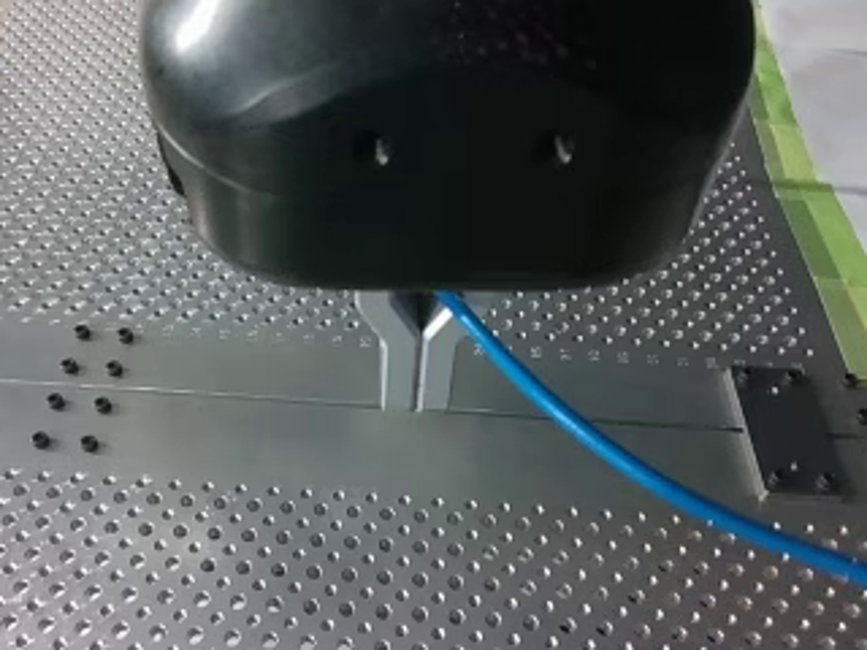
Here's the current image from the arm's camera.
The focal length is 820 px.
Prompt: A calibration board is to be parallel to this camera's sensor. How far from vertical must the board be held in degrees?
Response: 47 deg

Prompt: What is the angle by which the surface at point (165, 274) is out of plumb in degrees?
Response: 90 deg

